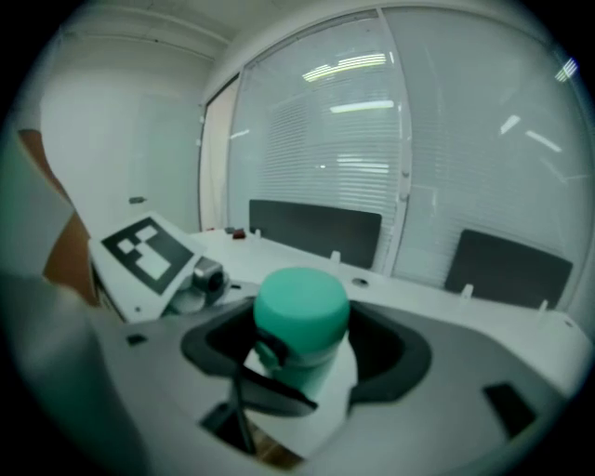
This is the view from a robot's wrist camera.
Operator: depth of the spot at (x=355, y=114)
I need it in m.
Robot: 0.491
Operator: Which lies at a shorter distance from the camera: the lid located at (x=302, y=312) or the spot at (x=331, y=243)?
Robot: lid located at (x=302, y=312)
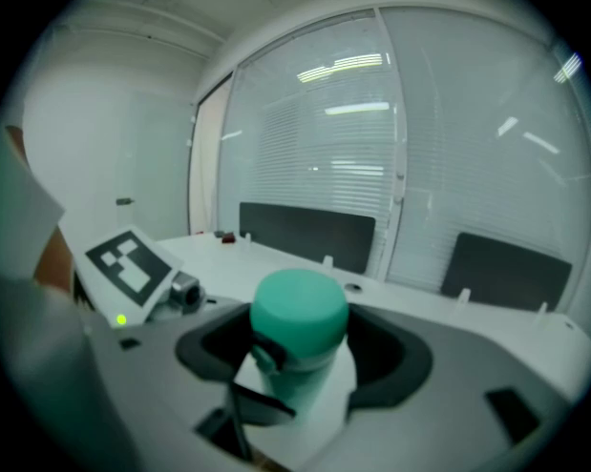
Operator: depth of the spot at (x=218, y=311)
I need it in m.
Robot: 0.083
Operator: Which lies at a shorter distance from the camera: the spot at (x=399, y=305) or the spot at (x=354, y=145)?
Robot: spot at (x=399, y=305)
